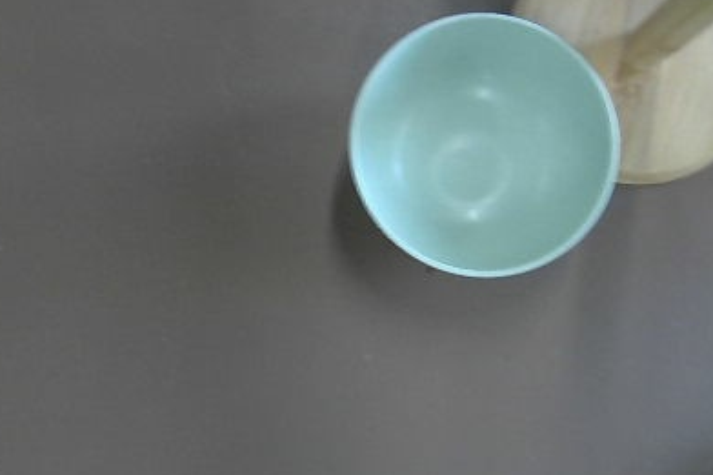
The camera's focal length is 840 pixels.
I need the width of the green bowl located at (482, 137). Report lengths in mm. Leave out the unit.

134

What's the distance from my viewpoint to the green bowl located at (482, 137)? Report lengths in mm. Leave out the unit.

464

